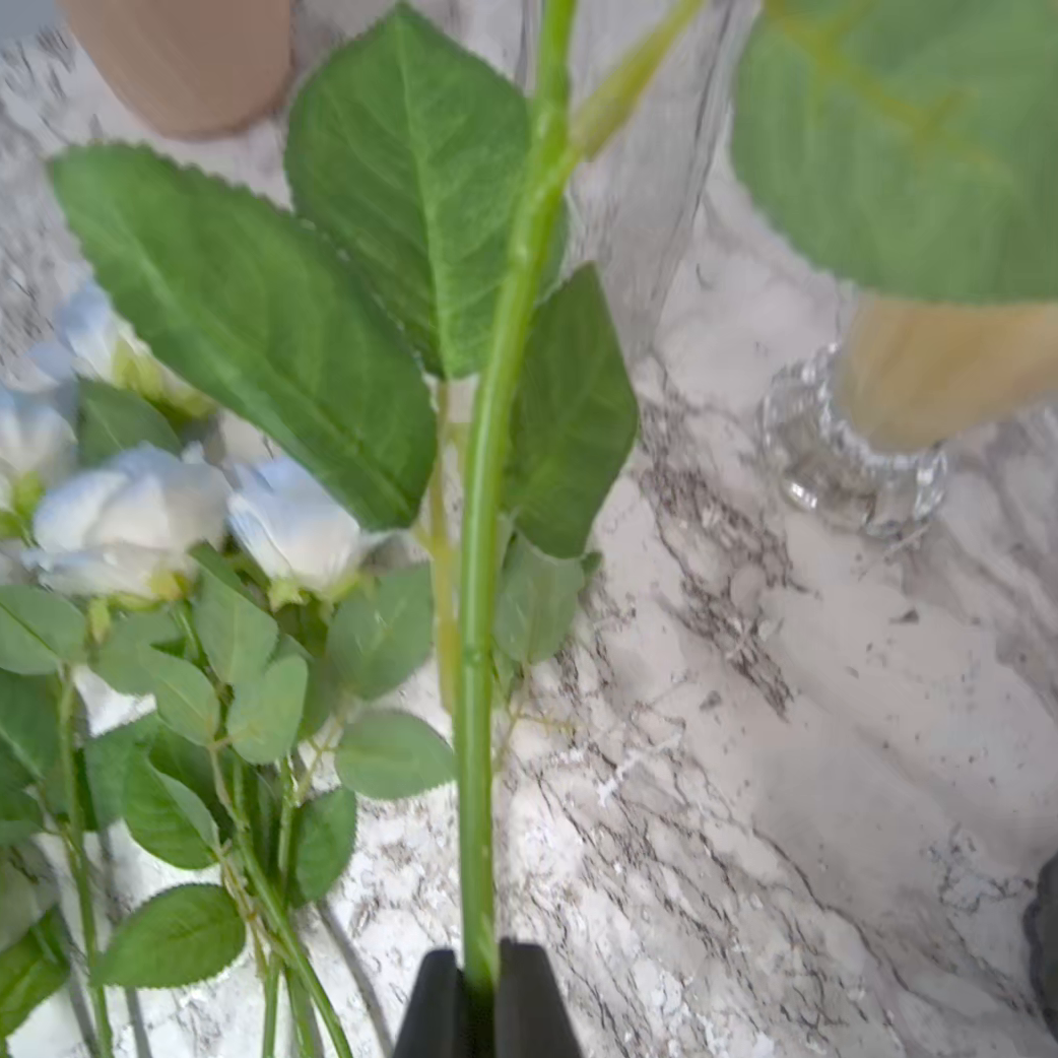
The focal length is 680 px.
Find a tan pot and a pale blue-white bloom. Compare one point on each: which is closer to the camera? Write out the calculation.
Tan pot: pixel (192, 61), depth ≈ 33.0 cm
Pale blue-white bloom: pixel (125, 522), depth ≈ 25.2 cm
Depths: 25.2 < 33.0
Answer: pale blue-white bloom
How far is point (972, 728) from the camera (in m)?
0.292
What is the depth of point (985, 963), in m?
0.266
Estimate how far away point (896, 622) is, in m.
0.306
